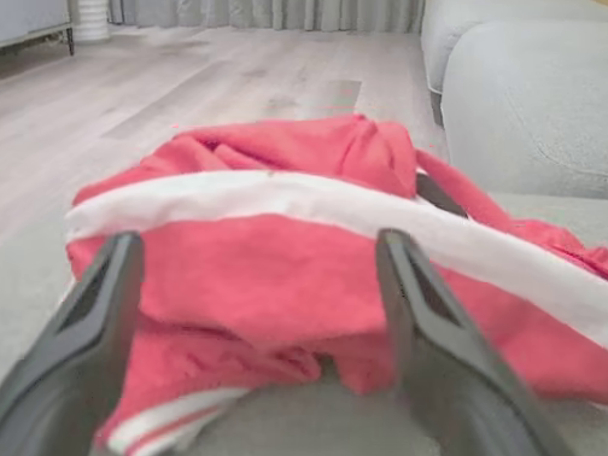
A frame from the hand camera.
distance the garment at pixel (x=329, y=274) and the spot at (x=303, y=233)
1.8 centimetres

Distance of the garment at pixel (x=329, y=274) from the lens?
20.5 centimetres

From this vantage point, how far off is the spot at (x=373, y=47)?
309.7 centimetres

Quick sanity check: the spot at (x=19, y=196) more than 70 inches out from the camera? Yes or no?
no

